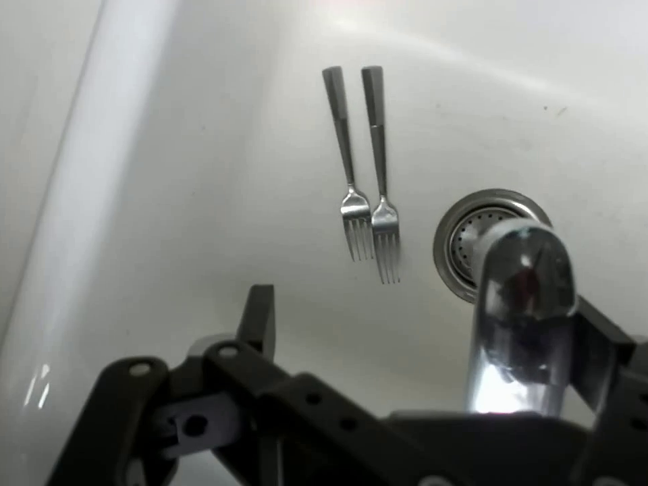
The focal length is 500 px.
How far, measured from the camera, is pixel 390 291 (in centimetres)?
49.1

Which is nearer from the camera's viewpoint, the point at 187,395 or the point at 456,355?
the point at 187,395

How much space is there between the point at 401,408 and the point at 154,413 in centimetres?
42.4

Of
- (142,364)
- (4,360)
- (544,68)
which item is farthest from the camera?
(544,68)

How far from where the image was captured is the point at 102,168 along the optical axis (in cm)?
31.3

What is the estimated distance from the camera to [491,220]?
1.580 ft

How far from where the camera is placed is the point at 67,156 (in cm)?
31.3

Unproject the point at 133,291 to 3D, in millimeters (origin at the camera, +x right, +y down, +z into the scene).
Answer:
(-156, 40, 402)

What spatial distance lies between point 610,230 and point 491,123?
0.487ft

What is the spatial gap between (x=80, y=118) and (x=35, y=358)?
0.521ft

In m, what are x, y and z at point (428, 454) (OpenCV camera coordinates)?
(0.016, 0.033, 0.076)

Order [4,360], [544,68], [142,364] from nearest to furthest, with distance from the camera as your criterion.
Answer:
[142,364], [4,360], [544,68]

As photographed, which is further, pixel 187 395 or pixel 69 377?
pixel 69 377

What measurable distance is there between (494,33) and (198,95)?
27.6cm

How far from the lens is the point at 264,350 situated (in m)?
0.131

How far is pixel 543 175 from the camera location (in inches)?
18.51

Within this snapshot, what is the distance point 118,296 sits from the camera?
14.51 inches

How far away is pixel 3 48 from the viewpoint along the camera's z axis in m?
0.325

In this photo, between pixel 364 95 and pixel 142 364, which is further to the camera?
pixel 364 95

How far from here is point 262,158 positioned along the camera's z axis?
48.7 cm

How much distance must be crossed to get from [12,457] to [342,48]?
0.426 metres

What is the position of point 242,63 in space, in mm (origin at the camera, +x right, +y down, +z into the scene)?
(-78, -172, 476)

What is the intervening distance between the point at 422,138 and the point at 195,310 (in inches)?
10.91
